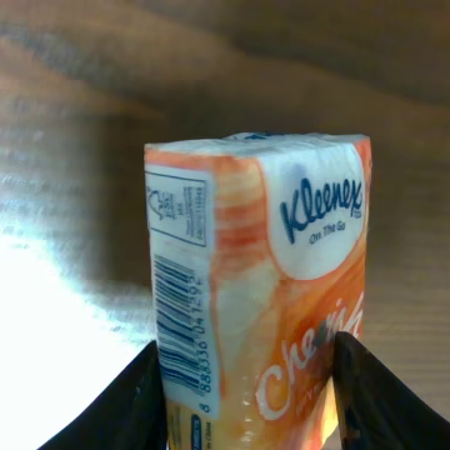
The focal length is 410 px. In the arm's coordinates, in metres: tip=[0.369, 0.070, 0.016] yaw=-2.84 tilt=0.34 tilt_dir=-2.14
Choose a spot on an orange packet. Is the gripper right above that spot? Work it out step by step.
Orange packet: pixel (258, 198)
Going straight down, the gripper lands at: (240, 372)
Gap right in the picture ≈ -0.002 m
Gap up in the picture ≈ 0.044 m
Picture right, in the arm's axes = (cos(yaw), sin(yaw)) = (cos(-2.84), sin(-2.84)) = (-0.955, -0.297)
Picture up, in the arm's axes = (-sin(yaw), cos(yaw)) = (0.297, -0.955)
Move = gap right × picture right + gap up × picture up = -0.002 × (-0.955, -0.297) + 0.044 × (0.297, -0.955) = (0.015, -0.041) m
Goal = tip + move = (0.369, 0.070) + (0.015, -0.041) = (0.384, 0.029) m
Length of the move = √(0.015² + (-0.041)²) = 0.044 m
Lined up (within 0.02 m)? 0.044 ≥ 0.02, so no
